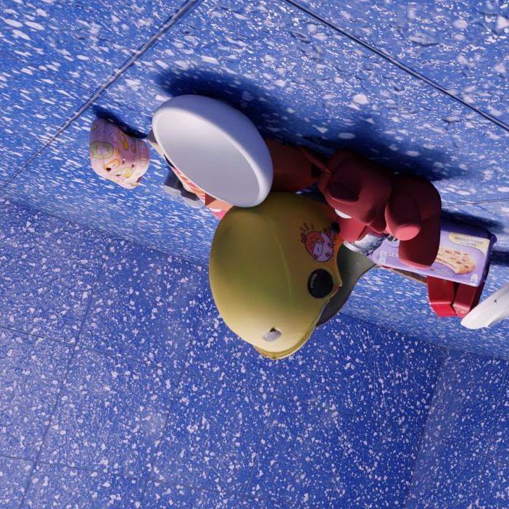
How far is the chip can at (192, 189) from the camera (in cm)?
110.6
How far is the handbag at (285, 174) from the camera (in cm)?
99.5
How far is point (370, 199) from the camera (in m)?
0.825
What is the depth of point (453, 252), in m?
1.058
